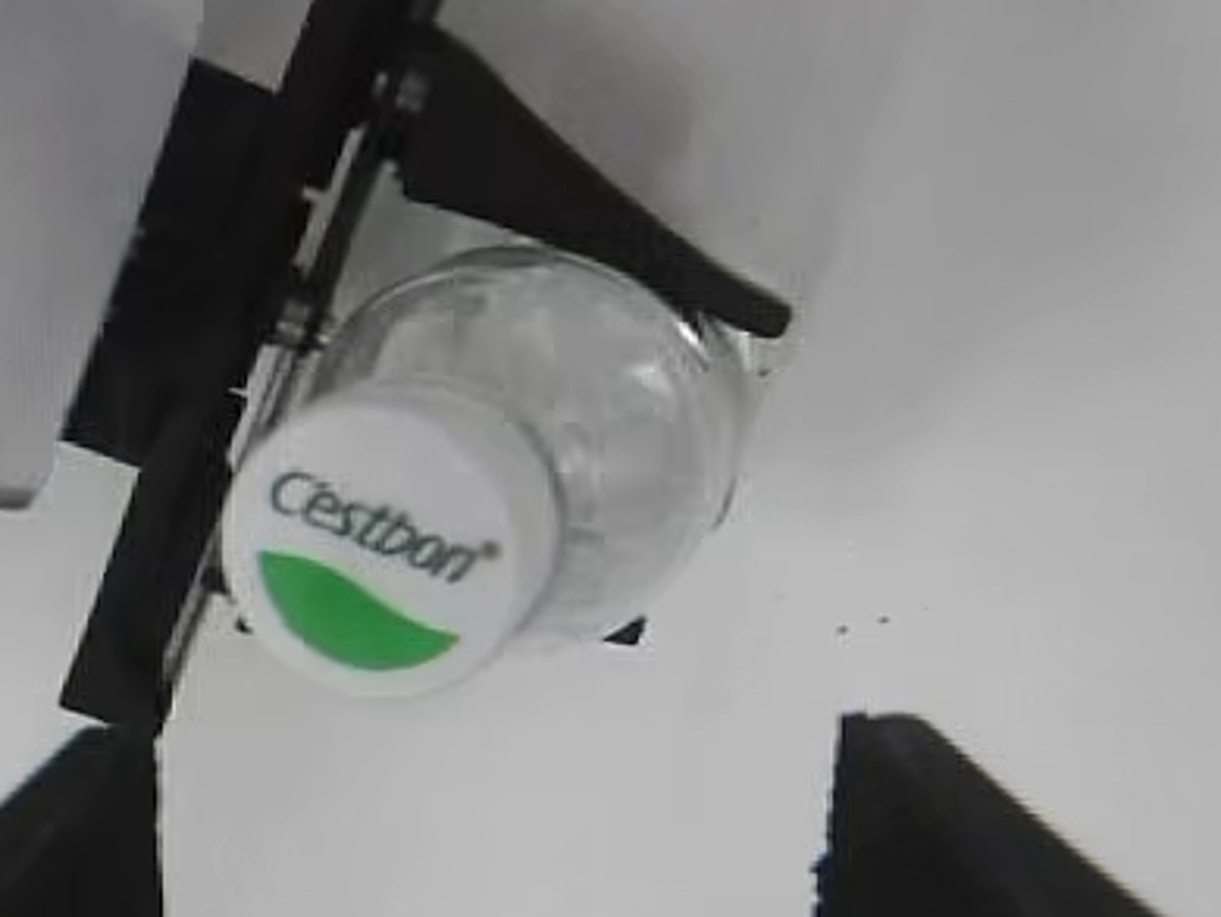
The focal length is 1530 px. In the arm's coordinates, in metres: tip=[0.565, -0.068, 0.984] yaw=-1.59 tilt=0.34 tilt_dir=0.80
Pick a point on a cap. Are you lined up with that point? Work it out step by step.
Cap: at (386, 539)
Where the gripper would land: (661, 558)
Offset right in the image ~ -0.019 m
Offset up in the image ~ 0.017 m
Image right, in the arm's axes = (cos(yaw), sin(yaw)) = (cos(-1.59), sin(-1.59)) = (-0.019, -1.000)
Image up, in the arm's axes = (-sin(yaw), cos(yaw)) = (1.000, -0.019)
Move = offset right * image right + offset up * image up = -0.019 * (-0.019, -1.000) + 0.017 * (1.000, -0.019) = (0.017, 0.019) m
Target = tip + move = (0.565, -0.068) + (0.017, 0.019) = (0.582, -0.049) m
Distance to move = sqrt(0.017**2 + 0.019**2) = 0.025 m
Lined up (within 0.02 m)? 0.025 >= 0.02, so no
